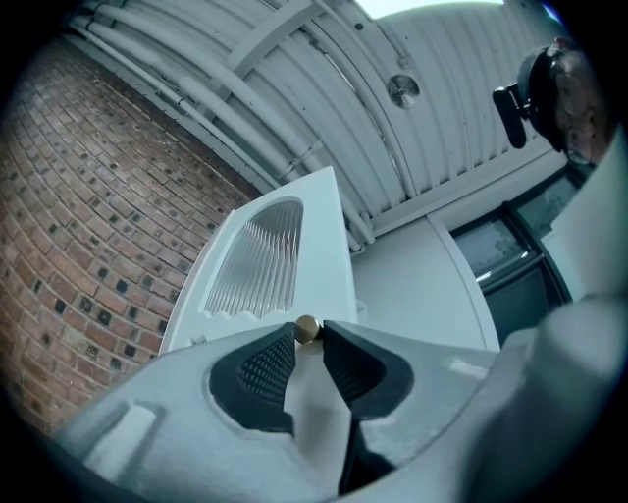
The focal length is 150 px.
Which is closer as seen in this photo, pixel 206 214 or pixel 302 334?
pixel 302 334

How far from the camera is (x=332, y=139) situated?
1.054 metres

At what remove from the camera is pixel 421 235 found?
126.9 centimetres

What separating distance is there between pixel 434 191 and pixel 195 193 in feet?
6.568

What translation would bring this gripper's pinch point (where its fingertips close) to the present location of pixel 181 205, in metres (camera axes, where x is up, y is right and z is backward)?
(0.254, -0.607, -0.425)

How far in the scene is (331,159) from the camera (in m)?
1.193

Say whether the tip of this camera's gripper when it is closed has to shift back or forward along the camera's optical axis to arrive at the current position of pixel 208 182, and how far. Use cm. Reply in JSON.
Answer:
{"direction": "forward", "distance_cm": 58.8}

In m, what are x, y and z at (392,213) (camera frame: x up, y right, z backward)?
(0.390, 0.878, -1.473)

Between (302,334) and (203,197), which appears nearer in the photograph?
(302,334)

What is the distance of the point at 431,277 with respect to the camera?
1.040 metres

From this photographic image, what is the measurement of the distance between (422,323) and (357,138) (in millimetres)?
1574

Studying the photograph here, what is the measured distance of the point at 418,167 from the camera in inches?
45.41

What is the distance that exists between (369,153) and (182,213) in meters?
1.415

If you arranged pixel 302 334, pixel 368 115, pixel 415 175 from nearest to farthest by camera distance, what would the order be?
pixel 302 334 < pixel 368 115 < pixel 415 175

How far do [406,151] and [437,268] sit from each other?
106.4cm

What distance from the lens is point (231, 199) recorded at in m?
0.796

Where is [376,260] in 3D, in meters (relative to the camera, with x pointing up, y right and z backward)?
(-0.119, 0.677, -1.490)

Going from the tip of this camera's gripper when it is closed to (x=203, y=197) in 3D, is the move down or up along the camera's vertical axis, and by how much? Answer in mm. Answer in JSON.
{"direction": "up", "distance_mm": 321}

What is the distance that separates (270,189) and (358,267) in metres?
1.190

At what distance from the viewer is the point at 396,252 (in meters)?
1.374

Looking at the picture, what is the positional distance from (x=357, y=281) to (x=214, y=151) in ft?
5.521

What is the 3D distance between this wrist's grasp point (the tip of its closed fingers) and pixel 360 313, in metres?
0.999

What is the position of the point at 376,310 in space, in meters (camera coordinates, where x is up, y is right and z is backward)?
(-0.554, 0.579, -1.223)

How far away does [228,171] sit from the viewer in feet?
2.783

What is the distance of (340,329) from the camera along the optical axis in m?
0.091

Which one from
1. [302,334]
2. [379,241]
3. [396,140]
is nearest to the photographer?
[302,334]

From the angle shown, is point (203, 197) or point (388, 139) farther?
point (388, 139)
